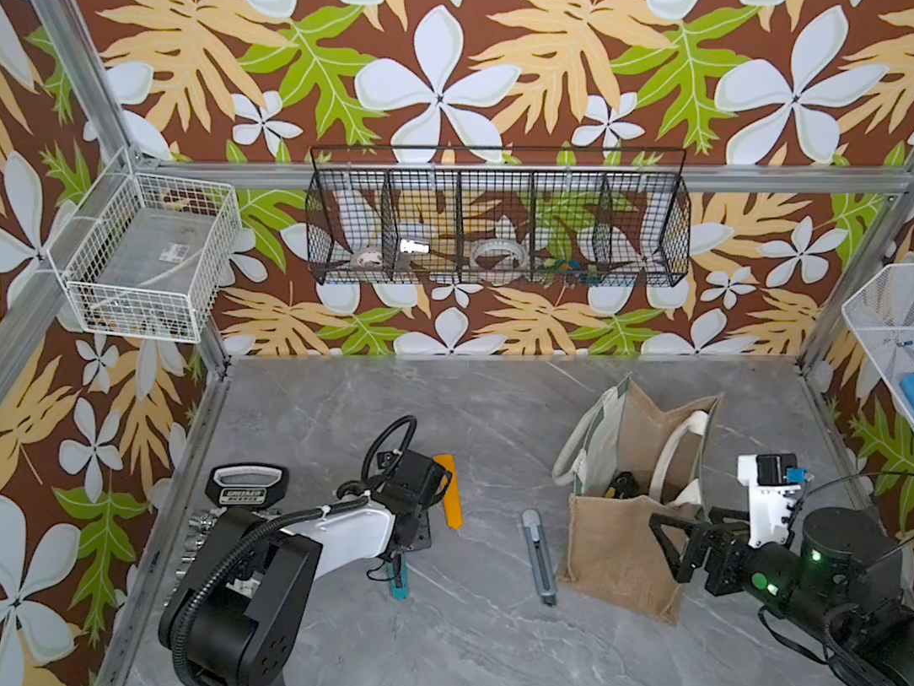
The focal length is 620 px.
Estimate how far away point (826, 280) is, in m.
1.13
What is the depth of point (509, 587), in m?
0.94
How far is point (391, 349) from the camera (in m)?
1.26
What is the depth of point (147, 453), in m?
1.02
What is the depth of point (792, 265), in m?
1.10
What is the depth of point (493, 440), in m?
1.11
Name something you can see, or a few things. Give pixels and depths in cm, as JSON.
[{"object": "black wire basket", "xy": [544, 217], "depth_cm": 98.2}, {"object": "white wire basket", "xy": [143, 255], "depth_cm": 86.1}]
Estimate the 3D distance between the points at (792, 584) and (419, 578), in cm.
53.5
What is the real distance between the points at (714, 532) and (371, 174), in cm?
69.6
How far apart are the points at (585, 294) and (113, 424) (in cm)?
81.2
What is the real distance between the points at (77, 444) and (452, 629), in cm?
57.4
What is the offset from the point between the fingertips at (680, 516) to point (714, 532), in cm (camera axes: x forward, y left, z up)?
-9.9, -0.1, 0.1
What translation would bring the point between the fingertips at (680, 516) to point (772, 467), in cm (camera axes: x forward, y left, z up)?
-11.1, -5.2, 6.3
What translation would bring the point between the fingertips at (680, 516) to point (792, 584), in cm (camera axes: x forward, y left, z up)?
-12.7, -6.2, -4.3
